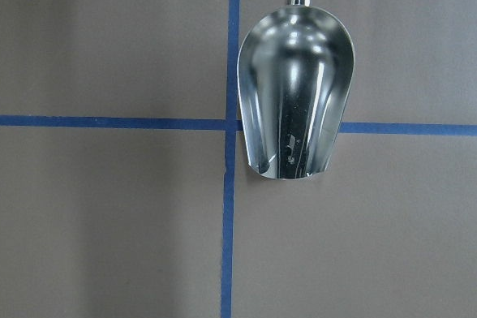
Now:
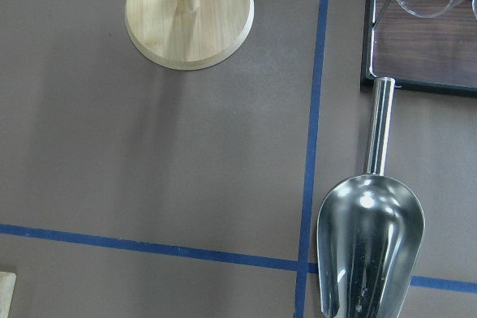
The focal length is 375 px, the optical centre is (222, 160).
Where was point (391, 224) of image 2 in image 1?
[320, 64]
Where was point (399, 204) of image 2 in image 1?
[327, 39]
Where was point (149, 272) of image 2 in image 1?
[67, 148]
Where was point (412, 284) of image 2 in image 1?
[347, 130]
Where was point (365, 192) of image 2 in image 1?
[290, 31]
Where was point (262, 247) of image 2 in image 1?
[187, 109]
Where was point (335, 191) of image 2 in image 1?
[256, 32]
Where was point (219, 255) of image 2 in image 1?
[141, 122]
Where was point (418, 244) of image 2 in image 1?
[348, 82]
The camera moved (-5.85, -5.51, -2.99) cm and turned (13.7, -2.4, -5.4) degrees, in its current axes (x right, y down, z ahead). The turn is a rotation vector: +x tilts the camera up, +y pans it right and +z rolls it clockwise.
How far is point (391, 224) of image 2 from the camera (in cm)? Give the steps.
Same point in image 1: (320, 64)
Lens distortion: small
Corrected for the turn = (320, 64) rotated by (-13.7, 2.4, 5.4) degrees = (338, 165)
Disparity in y = 165 - 224 = -59 px
Pixels from centre = 165 - 160 = 5 px
Depth = (focal length · move down - pixels from centre · move ahead) / disparity = (375 · (-5.51) - 5 · (-2.99)) / (-59) = (-2066.25 - (-14.95)) / (-59) = -2051.3 / (-59) = 34.8 cm
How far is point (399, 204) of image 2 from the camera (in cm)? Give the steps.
Same point in image 1: (327, 39)
Lens distortion: small
Corrected for the turn = (327, 39) rotated by (-13.7, 2.4, 5.4) degrees = (346, 142)
Disparity in y = 142 - 204 = -62 px
Pixels from centre = 142 - 160 = -18 px
Depth = (focal length · move down - pixels from centre · move ahead) / disparity = (375 · (-5.51) - (-18) · (-2.99)) / (-62) = (-2066.25 - 53.82) / (-62) = -2120.07 / (-62) = 34.2 cm
